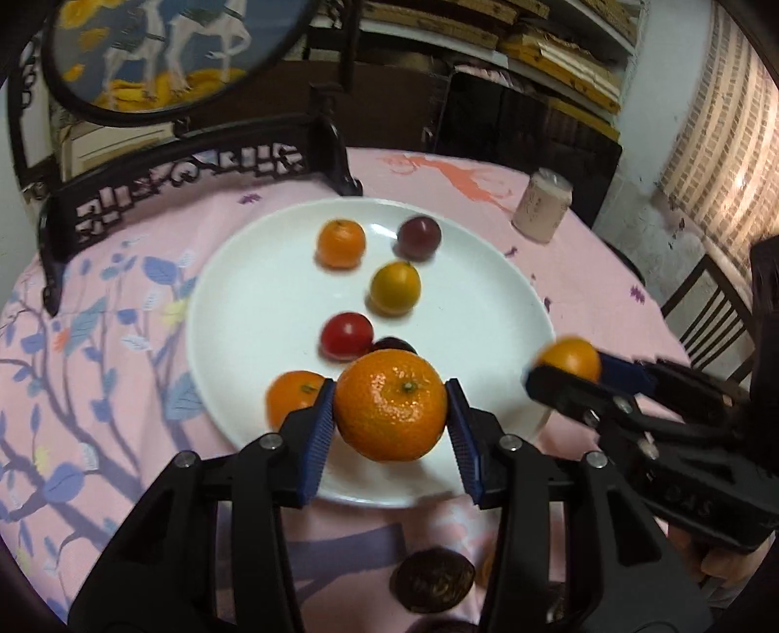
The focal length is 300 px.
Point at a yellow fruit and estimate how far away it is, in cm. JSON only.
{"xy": [395, 288], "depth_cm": 20.4}
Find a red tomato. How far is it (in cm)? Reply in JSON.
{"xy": [347, 335], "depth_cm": 17.3}
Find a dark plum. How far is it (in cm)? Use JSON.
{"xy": [419, 237], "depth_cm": 25.4}
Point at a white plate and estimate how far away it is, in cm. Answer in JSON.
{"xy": [487, 312], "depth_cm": 24.7}
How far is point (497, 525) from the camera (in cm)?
13.6
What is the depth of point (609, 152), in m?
1.015
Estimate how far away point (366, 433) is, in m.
0.097
